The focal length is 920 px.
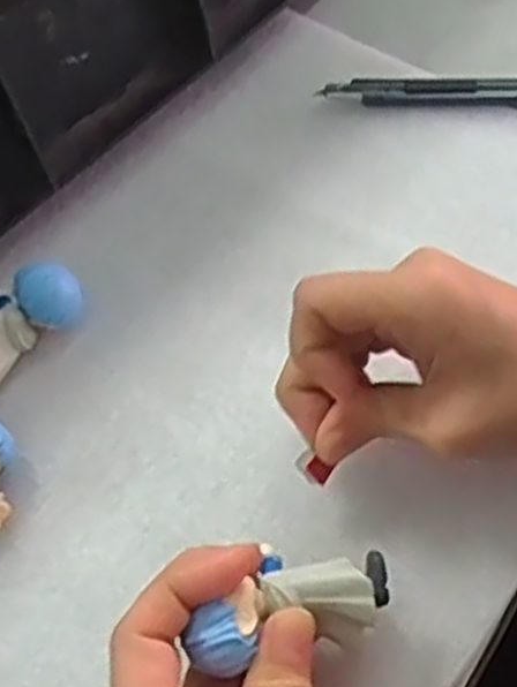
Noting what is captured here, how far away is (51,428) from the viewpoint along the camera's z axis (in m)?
0.376

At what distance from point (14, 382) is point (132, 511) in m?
0.078

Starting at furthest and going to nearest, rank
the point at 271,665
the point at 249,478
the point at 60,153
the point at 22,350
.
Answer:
the point at 60,153
the point at 22,350
the point at 249,478
the point at 271,665

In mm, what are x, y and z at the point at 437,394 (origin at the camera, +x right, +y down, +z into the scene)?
(59, 17, 299)

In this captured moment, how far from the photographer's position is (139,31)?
1.412ft

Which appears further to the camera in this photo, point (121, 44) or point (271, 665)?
point (121, 44)

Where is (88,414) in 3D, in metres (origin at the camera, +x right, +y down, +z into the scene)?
(-0.065, 0.027, 0.378)

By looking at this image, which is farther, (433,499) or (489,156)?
(489,156)

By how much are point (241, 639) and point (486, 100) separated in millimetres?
282

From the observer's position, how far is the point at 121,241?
423 mm

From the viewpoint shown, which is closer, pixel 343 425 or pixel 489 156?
pixel 343 425

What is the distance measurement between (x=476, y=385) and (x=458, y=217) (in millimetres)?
133

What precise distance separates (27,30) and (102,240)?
9.5 cm

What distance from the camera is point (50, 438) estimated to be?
37.4 centimetres

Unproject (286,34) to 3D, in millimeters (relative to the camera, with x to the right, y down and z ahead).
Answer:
(15, -165, 481)

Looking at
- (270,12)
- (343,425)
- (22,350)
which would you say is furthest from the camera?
(270,12)

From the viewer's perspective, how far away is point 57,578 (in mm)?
343

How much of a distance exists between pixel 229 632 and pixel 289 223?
195 mm

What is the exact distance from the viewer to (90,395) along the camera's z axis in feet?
1.254

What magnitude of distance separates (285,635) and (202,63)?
11.24 inches

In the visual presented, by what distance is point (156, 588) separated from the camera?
0.906 ft

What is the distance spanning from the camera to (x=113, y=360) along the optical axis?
39.1cm

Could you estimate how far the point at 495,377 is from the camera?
0.943 feet
